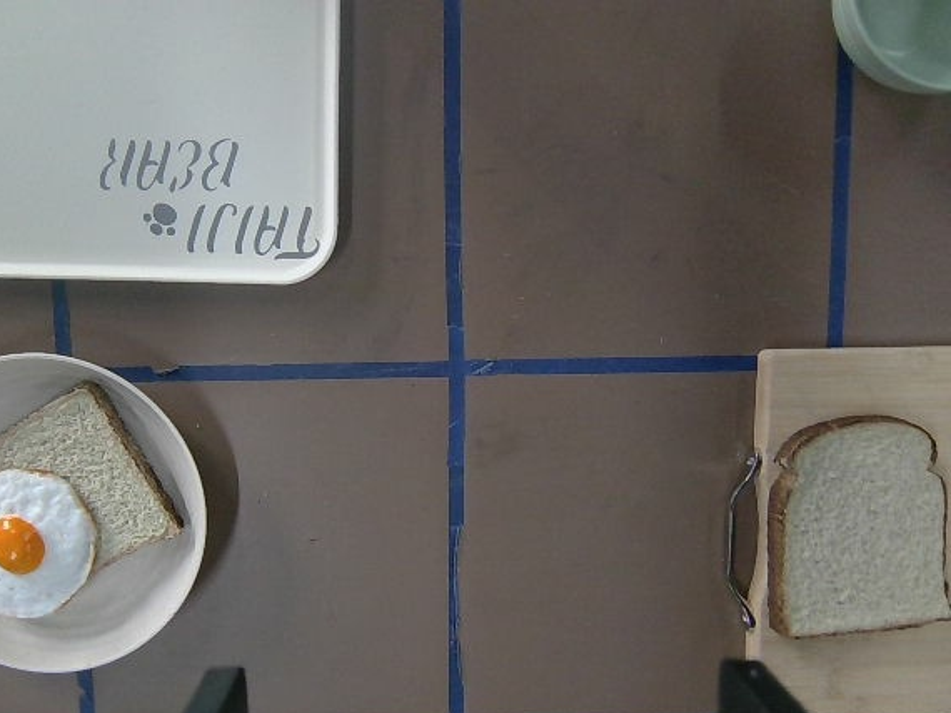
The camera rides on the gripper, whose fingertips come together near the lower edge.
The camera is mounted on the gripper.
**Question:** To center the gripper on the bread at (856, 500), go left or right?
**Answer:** right

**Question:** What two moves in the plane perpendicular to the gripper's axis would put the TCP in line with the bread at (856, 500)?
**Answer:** right 252mm, then down 37mm

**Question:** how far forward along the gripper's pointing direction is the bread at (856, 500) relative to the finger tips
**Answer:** around 309mm

